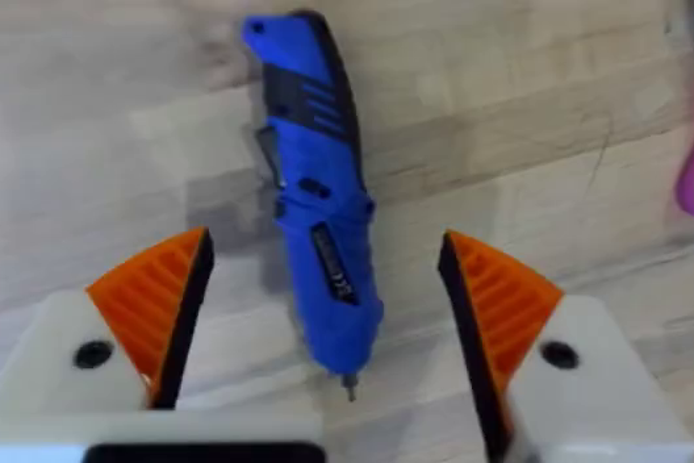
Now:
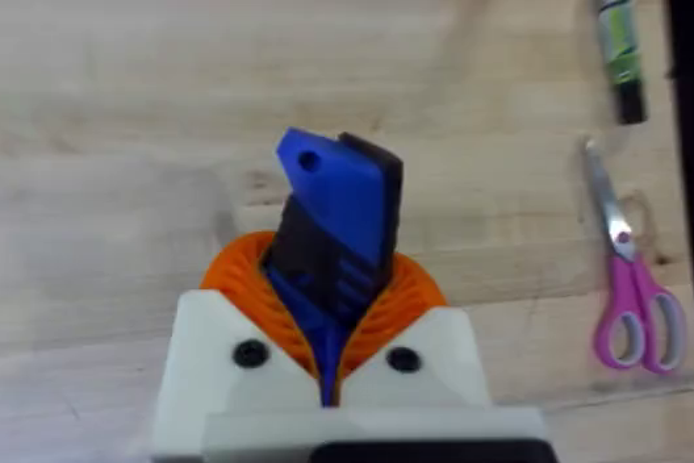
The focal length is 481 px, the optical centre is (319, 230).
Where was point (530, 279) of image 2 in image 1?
[596, 124]
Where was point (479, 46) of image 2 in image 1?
out of view
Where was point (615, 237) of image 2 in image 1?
out of view
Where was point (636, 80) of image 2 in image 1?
out of view
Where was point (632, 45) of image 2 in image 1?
out of view
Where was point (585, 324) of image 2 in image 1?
[666, 168]
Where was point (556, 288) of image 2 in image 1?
[630, 130]
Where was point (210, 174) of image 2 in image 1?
[150, 59]
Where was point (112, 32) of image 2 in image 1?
out of view
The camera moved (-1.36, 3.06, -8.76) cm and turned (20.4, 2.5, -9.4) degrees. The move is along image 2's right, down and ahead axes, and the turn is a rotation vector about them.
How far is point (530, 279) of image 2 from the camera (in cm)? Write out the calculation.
In image 1: (596, 124)
Lens distortion: small
Corrected for the turn = (596, 124) rotated by (-20.4, -2.5, 9.4) degrees = (568, 341)
Shift in y = 341 - 279 = 62 px
Pixels from centre = 341 - 230 = 111 px
Depth = (focal length * move down - pixels from centre * move ahead) / shift = (481 * 3.06 - 111 * (-8.76)) / 62 = (1471.86 - (-972.36)) / 62 = 2444.22 / 62 = 39.4 cm
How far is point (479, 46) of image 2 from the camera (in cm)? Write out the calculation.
In image 1: out of view, so can't triangulate
Depth by eye: about 40.9 cm
